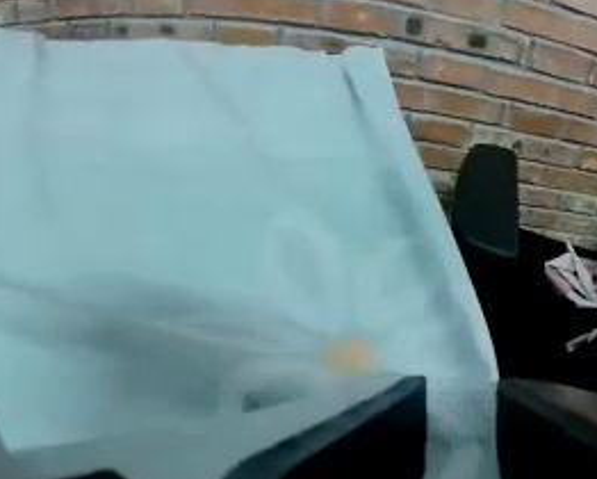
Seen from the camera, of the spot at pixel (493, 226) and the spot at pixel (390, 33) the further one is the spot at pixel (390, 33).
Weighing the spot at pixel (557, 174) against the spot at pixel (374, 7) for camera distance, the nearer is the spot at pixel (374, 7).
Relative to the camera, the spot at pixel (411, 83) sits at a depth of 53.7 centimetres.
The spot at pixel (388, 21) has a depth from the camera of 48.2 centimetres.
